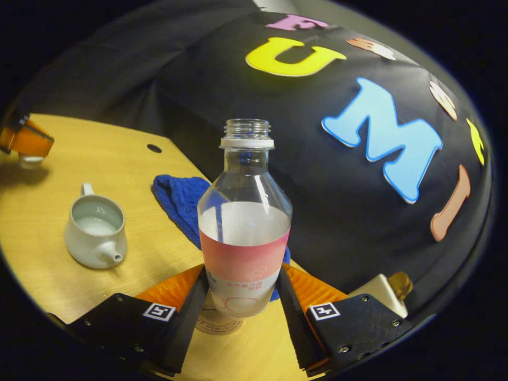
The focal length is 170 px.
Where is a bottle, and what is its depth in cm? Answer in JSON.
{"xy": [243, 204], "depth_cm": 8.8}
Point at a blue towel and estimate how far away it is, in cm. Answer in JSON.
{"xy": [178, 191], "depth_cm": 33.1}
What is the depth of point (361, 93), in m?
0.317
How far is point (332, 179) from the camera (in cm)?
38.6
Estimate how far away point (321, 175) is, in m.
0.397
